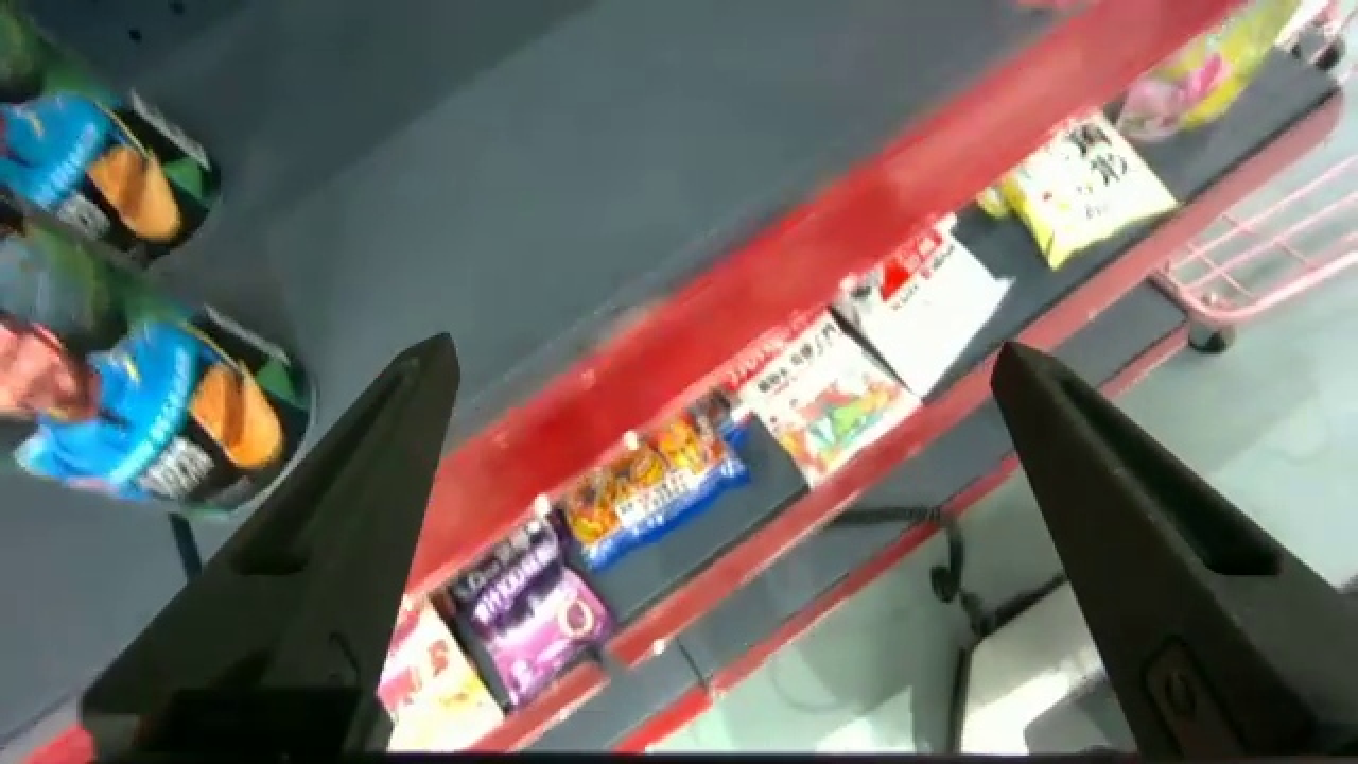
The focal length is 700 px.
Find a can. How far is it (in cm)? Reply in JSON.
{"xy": [153, 400], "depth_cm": 19.5}
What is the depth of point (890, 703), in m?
0.98
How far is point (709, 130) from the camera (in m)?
0.26
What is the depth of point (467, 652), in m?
0.62
